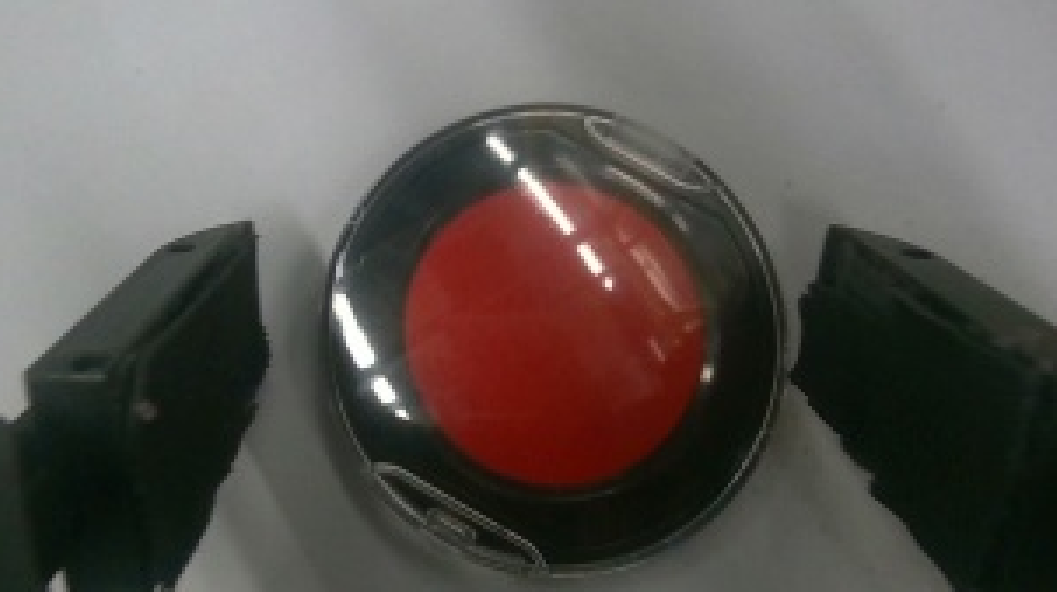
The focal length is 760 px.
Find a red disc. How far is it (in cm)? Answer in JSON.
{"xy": [554, 299], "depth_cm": 10.2}
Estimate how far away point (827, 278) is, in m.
0.098
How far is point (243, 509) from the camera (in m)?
0.101
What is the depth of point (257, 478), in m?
0.102
